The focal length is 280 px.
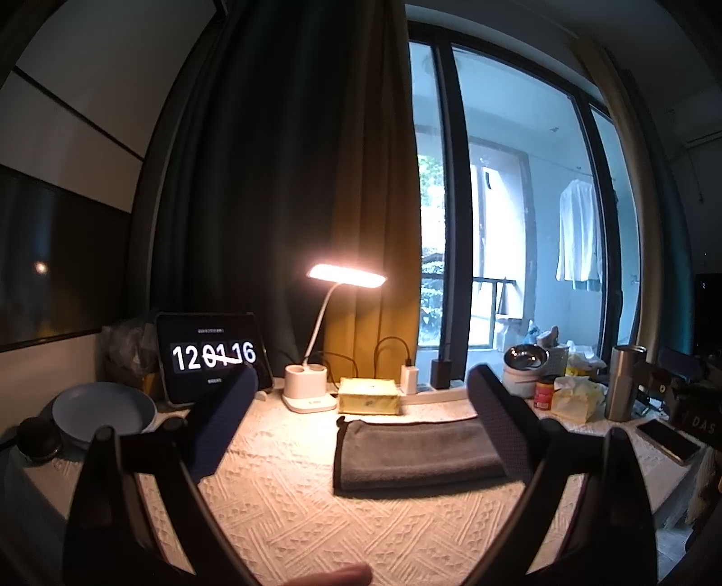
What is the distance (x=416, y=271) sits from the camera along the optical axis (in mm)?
619

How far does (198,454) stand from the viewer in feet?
0.201

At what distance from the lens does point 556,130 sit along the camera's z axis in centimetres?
148.5

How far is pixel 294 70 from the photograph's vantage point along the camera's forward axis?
54.7cm

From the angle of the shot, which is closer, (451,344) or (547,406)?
(547,406)

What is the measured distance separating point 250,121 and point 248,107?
0.051 m

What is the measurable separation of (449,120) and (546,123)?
61.43 inches

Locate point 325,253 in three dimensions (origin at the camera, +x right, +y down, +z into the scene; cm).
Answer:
(-7.9, -9.1, 64.5)

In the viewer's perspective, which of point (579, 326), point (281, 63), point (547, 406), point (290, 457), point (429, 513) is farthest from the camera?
point (579, 326)

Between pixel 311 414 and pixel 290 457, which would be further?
pixel 311 414

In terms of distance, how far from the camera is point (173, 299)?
578 mm

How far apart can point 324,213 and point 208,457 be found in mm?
625

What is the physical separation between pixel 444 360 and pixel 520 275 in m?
2.048

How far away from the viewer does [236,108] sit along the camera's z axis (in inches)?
22.06

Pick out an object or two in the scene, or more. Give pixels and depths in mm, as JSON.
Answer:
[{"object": "lamp", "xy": [312, 392], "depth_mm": 545}, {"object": "yellow box", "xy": [369, 396], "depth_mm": 508}, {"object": "bench", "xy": [293, 519], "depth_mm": 212}, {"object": "towel", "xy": [415, 453], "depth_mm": 352}, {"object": "clock", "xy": [212, 356], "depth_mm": 488}]

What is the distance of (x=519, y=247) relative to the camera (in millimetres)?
2144

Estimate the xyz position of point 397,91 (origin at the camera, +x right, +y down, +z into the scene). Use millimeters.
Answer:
(104, -531, 589)

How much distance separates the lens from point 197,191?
0.578 meters
